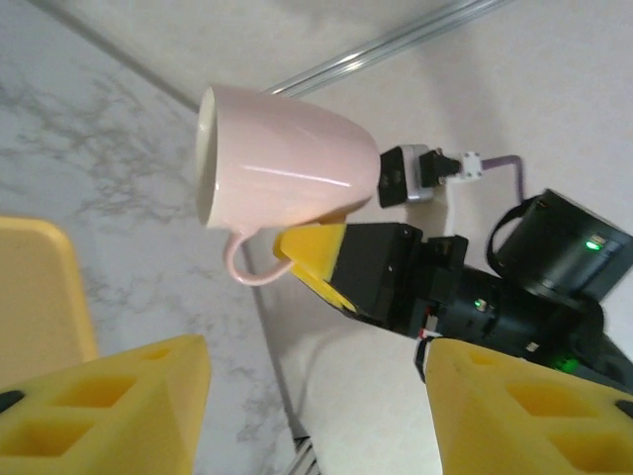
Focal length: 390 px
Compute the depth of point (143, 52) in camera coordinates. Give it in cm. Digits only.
64.8
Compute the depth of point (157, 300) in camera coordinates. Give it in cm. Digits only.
50.7
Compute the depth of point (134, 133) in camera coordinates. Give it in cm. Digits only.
57.6
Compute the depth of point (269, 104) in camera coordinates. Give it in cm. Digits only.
20.9
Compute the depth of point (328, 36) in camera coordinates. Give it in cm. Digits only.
74.5
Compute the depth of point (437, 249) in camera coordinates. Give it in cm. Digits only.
23.7
